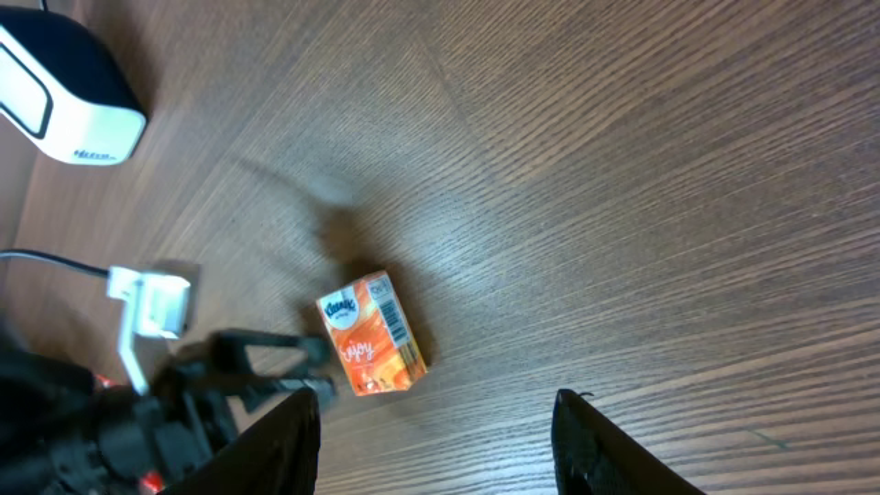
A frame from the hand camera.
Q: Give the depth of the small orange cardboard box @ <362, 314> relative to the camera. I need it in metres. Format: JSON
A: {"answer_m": 0.282}
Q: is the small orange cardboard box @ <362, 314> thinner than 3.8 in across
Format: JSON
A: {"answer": true}
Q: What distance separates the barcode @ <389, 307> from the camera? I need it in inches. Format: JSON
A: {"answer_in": 11.2}
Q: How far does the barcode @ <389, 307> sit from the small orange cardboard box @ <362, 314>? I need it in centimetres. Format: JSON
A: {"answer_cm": 1.8}
